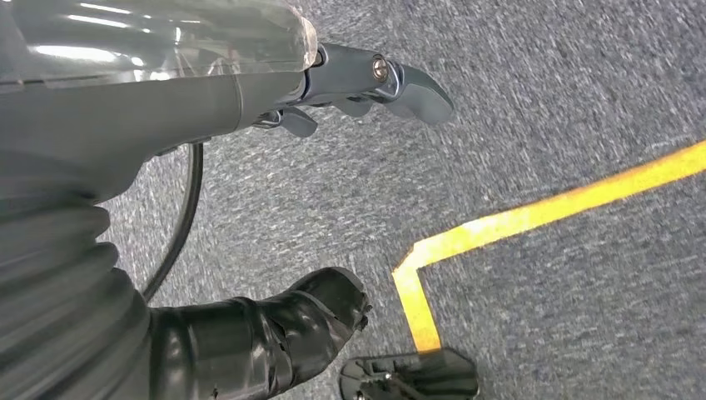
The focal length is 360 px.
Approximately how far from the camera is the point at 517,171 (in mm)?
618

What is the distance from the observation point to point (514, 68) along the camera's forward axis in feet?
2.106

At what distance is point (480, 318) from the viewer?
0.606 m

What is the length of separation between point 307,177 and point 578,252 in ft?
1.647

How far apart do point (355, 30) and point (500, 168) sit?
0.412 metres

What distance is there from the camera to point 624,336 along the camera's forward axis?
541 millimetres

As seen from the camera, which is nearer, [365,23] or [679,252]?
[679,252]

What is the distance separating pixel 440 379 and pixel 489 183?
1.120 ft

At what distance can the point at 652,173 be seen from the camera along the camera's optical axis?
1.820 ft

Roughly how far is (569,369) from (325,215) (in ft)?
1.588

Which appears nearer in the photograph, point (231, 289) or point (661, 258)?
point (661, 258)

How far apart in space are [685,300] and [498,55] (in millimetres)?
486

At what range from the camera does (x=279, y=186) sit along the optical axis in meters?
0.756

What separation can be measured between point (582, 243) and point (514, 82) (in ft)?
0.975

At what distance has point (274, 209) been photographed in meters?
0.752

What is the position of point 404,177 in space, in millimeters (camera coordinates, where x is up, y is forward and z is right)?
(38, 678, 95)

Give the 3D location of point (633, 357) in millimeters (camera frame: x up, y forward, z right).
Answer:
(-241, 534, 421)

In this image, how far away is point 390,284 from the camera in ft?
2.163

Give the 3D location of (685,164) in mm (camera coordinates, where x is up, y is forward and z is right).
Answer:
(50, 543, 507)

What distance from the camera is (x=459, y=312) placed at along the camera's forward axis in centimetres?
61.8
